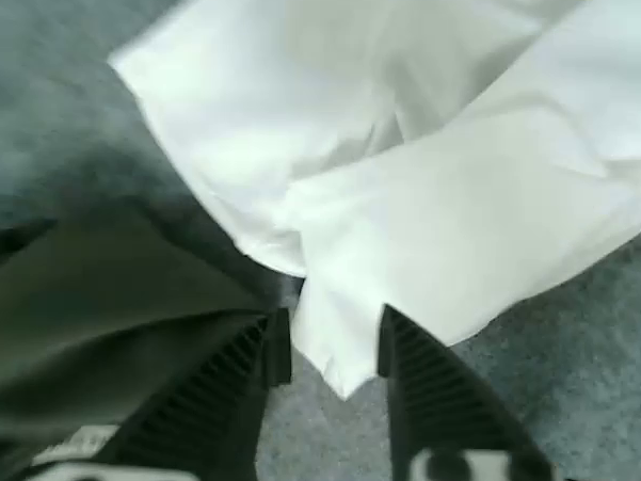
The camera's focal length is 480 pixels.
Q1. nearer the camera? the olive garment @ column 108, row 305 or the spot at column 67, row 53
A1. olive garment @ column 108, row 305

Q2. I'm trying to figure out if the spot at column 41, row 194 or the spot at column 272, row 324 is closer to the camera. Which?
A2. spot at column 272, row 324

Q3. For this image, determine the depth of the spot at column 372, row 127. In centimeters, please. Leave out the unit.
A3. 20.8

Q4. Need to know if the spot at column 159, row 324 is further from the camera than the spot at column 367, row 52.
A4. no

Q5. What is the depth value of the spot at column 33, row 214? In centimeters, please. Leave out the unit.
A5. 22.6

Q6. How distant is the olive garment @ column 108, row 305 from the spot at column 272, row 324? In centimeters, please. Leave out the unit.
A6. 7.4

